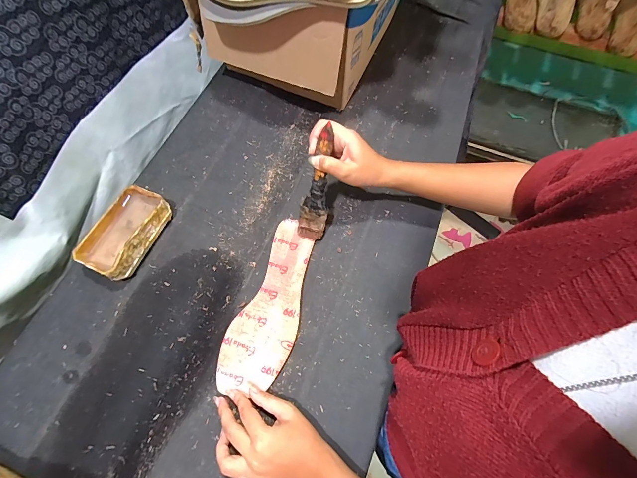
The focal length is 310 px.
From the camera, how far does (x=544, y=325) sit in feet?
0.615

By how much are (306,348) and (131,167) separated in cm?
62.5

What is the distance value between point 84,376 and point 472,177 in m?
0.548

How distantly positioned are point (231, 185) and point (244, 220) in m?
0.064

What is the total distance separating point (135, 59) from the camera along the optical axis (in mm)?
634

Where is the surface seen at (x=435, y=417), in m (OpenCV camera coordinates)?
(0.087, 0.133, 0.228)

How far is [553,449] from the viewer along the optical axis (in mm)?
157

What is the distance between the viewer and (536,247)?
0.209m

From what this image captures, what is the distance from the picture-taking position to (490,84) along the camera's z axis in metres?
0.940

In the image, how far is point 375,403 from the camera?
0.371 meters

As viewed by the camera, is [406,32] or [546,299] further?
[406,32]

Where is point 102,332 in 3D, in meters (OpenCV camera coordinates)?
(-0.282, 0.122, 0.399)

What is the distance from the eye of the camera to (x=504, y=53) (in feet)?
3.285

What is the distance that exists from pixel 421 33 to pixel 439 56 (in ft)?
0.221

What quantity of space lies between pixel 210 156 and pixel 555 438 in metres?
0.517

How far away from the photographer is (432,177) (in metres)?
0.391

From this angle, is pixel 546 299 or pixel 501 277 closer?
pixel 546 299

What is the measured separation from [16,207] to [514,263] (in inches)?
27.78

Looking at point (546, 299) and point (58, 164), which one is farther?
point (58, 164)

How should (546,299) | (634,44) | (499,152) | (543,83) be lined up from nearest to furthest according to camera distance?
(546,299) → (634,44) → (499,152) → (543,83)

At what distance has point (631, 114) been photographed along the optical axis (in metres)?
0.876

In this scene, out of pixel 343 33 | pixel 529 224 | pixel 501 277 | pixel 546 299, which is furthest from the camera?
pixel 343 33

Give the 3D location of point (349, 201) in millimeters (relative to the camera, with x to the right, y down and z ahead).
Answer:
(48, -59, 476)
